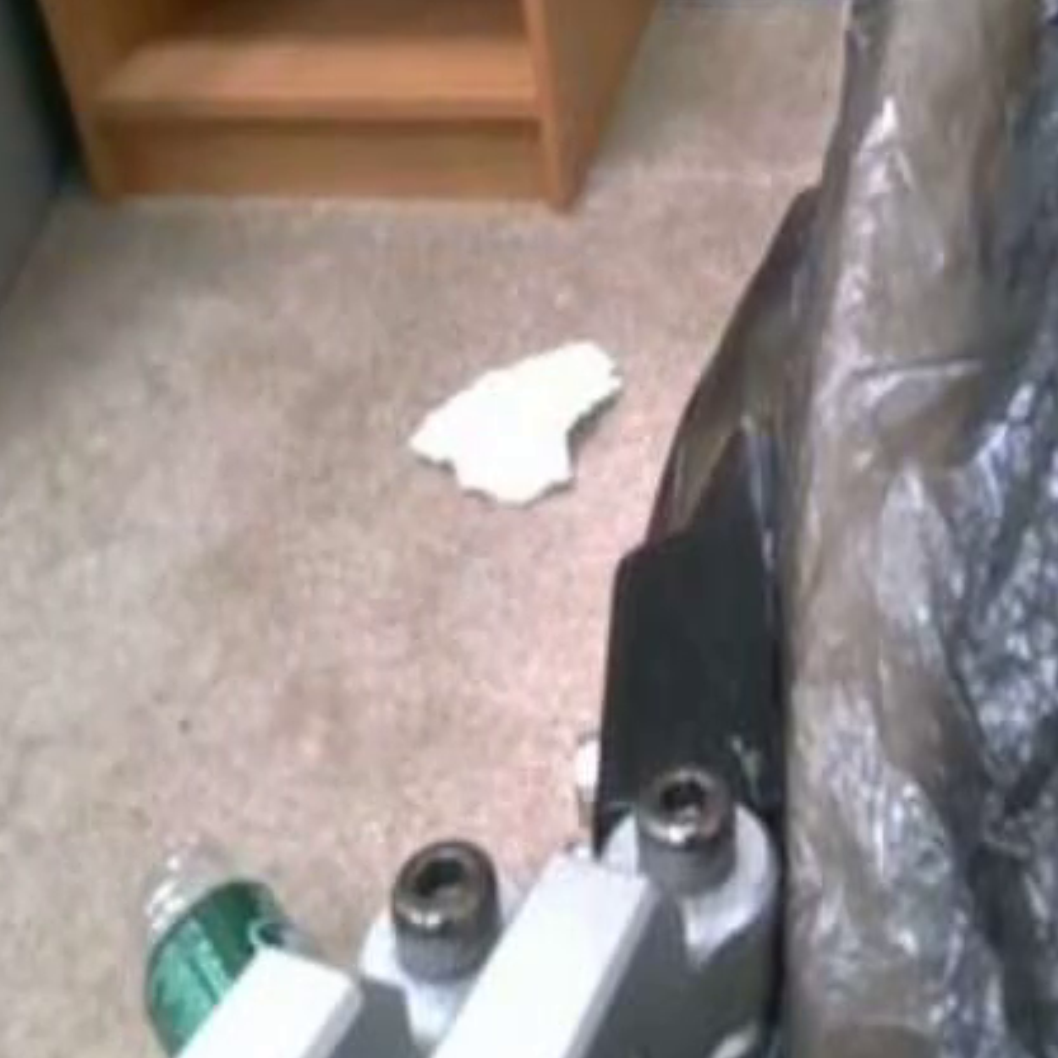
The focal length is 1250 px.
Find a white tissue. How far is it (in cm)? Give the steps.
Position in the image: (501, 435)
Edges: (446, 466), (621, 385)
Size in the image = sqrt((621 - 446)^2 + (466 - 385)^2) = 193 px
Real size ≈ 11.4 cm
Depth = focal length * real size / size in the image = 1250 * 11.4 / 193 = 73.8 cm
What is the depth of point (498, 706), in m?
0.624
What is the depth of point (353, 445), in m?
0.766
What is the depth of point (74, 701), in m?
0.641
